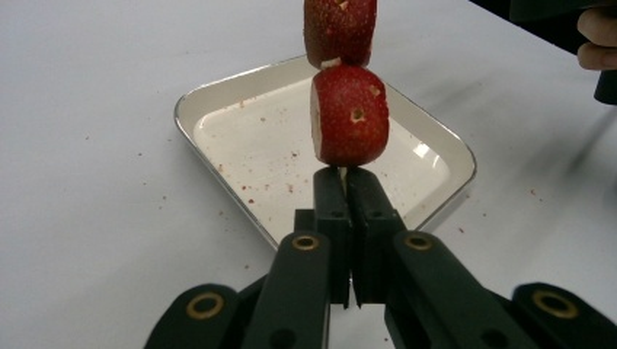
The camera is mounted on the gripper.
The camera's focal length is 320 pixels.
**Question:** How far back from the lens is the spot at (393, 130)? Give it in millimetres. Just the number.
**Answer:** 232

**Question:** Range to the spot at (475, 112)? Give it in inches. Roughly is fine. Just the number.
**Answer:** 11

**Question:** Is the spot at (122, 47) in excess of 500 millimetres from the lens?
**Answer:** no

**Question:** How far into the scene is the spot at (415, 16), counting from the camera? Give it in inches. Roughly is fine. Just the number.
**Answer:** 15

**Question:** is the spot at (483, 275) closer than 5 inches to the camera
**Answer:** no

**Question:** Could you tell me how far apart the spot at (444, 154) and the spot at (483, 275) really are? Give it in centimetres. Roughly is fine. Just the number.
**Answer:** 8

